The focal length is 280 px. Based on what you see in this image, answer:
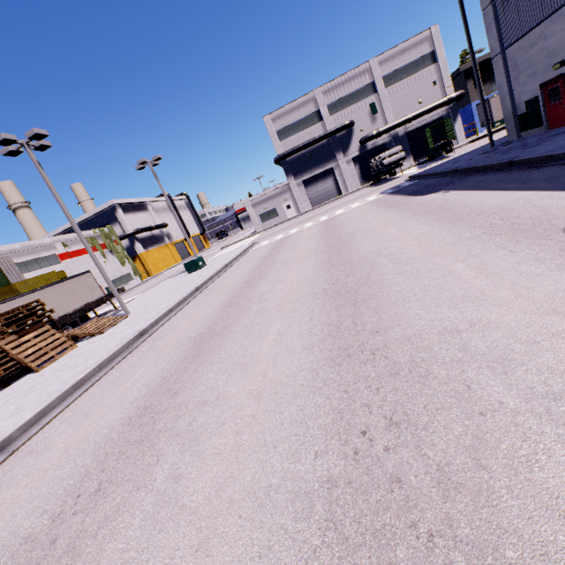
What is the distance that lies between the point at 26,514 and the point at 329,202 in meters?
42.3

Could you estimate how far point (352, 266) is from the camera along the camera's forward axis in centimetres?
800

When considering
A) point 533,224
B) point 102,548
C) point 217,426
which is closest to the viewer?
point 102,548

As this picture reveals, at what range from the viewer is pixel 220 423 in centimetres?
383

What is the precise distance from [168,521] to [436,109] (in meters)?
48.6

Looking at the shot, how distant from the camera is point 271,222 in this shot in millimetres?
46656

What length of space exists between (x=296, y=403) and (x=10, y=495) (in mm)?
4726

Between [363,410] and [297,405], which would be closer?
[363,410]

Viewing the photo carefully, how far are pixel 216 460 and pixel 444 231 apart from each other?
7397mm

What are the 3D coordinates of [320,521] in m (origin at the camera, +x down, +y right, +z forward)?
(1.84, 0.30, 2.18)

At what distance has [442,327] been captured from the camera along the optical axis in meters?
3.76

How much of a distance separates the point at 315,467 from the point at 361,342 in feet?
6.55

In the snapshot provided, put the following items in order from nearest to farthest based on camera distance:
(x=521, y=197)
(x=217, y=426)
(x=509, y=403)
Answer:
(x=509, y=403)
(x=217, y=426)
(x=521, y=197)

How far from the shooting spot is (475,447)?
2.22 metres

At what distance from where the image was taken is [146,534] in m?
2.71

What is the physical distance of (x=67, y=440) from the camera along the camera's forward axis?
5.26 meters

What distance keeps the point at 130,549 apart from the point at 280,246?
16.8m

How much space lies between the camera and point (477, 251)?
5527mm

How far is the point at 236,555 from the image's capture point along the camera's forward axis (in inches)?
86.8

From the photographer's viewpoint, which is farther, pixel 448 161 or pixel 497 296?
pixel 448 161

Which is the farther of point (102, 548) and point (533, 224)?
point (533, 224)

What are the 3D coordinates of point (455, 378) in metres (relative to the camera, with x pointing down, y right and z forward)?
(0.99, 1.78, 2.92)

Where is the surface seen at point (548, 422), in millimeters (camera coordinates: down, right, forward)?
(1073, 2041, 2166)
